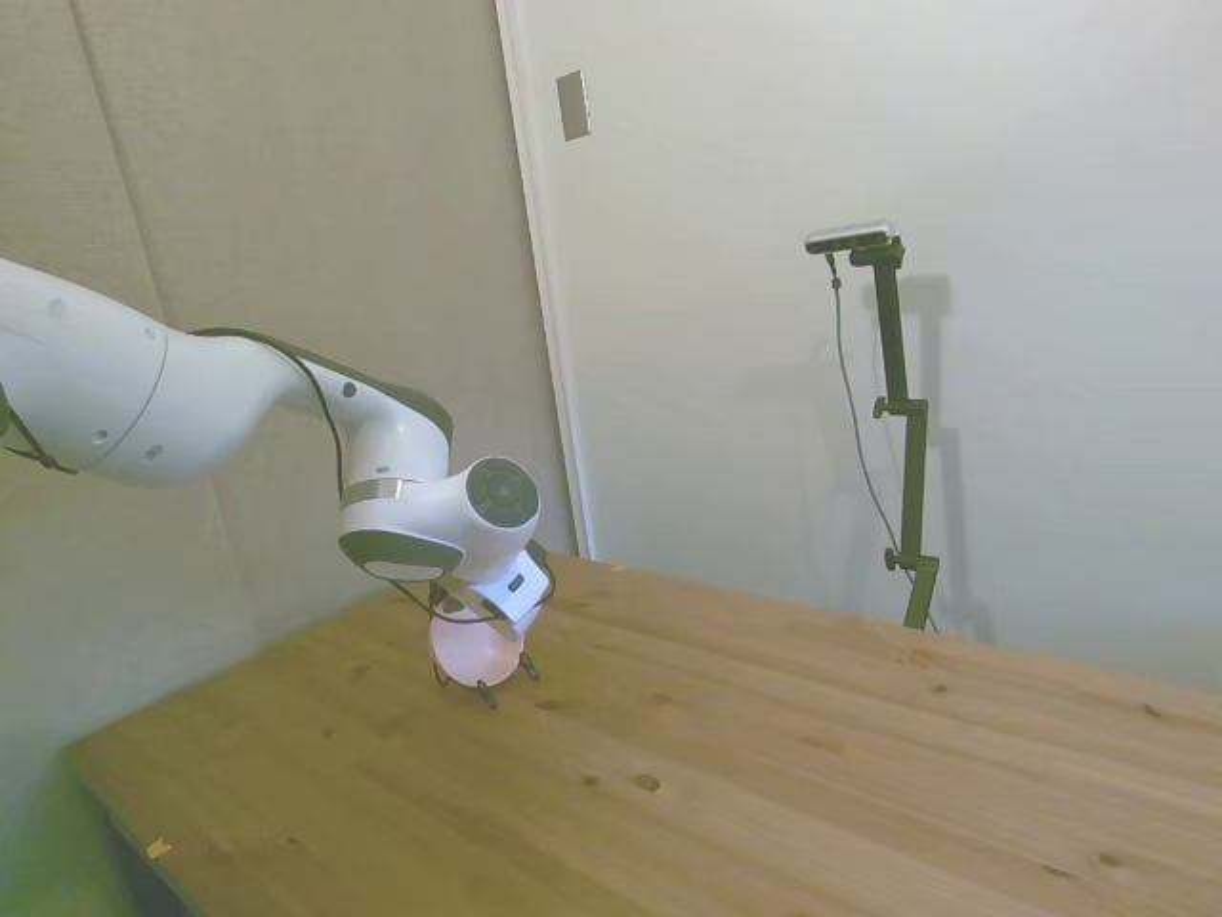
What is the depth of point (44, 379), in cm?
42.6
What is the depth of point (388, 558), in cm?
65.2
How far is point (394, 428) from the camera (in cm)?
69.0
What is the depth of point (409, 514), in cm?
65.2
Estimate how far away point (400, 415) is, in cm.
69.5
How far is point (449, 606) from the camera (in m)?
0.914
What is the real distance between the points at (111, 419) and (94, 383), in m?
0.024
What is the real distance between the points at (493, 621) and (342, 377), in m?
0.333
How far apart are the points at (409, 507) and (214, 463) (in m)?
0.170
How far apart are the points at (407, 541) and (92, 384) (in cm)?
27.2
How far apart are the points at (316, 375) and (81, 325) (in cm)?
19.5
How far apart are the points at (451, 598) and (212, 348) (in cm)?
44.7
